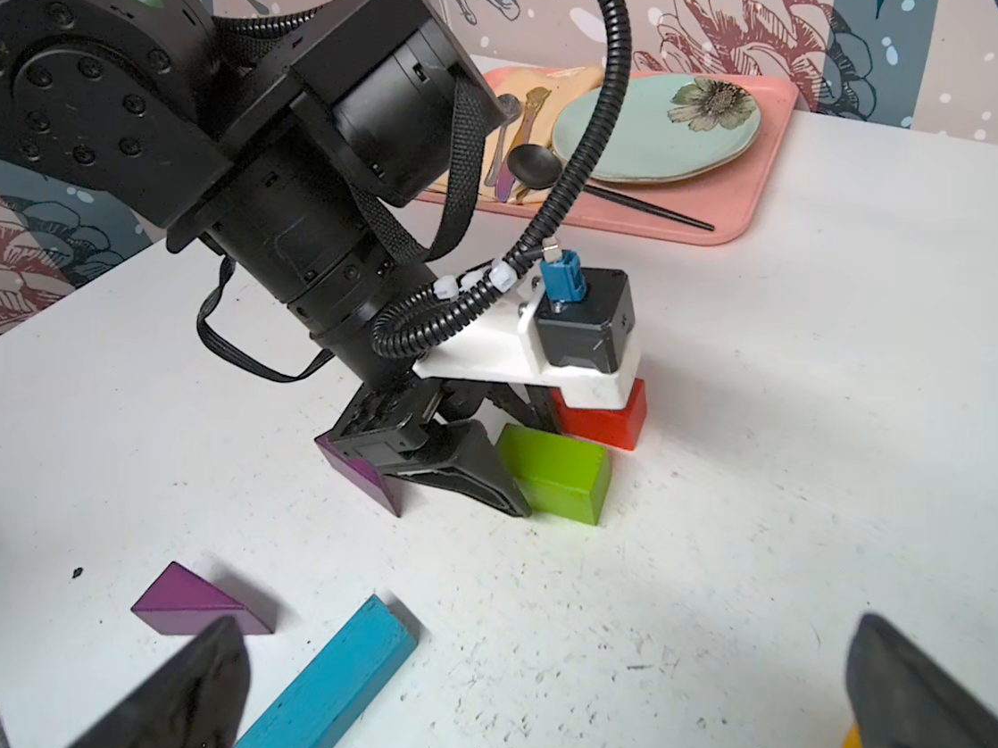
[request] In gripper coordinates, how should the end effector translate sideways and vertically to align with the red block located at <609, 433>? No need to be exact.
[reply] Right 3 cm / down 13 cm
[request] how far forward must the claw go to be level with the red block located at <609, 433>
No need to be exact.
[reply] Around 22 cm
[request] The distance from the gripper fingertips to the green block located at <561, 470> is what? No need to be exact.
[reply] Around 22 cm
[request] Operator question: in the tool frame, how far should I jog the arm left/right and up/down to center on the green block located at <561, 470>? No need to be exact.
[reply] Right 1 cm / down 13 cm
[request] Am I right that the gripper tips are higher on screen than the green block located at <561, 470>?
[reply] No
